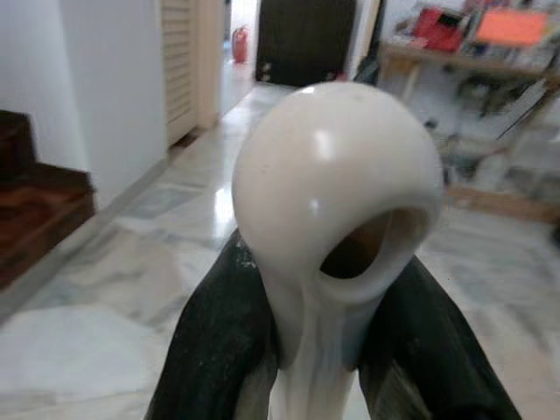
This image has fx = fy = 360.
Operator: Which is farther out, pixel (346,372) or pixel (69,353)?
Robot: Pixel (69,353).
Operator: depth from camera for pixel (59,54)
Robot: 0.981 meters.
Operator: From where this photo was taken, how far away is pixel (359,360)?
Robot: 0.082 meters.
Operator: Let me know the depth of pixel (276,330).
Robot: 0.065 meters.
Operator: Roughly how far is pixel (297,396) from pixel (59,54) in the actual scene?
Robot: 1.191 meters.
Operator: Who's farther from the camera here, pixel (297,396) or pixel (69,368)?
Robot: Pixel (69,368).
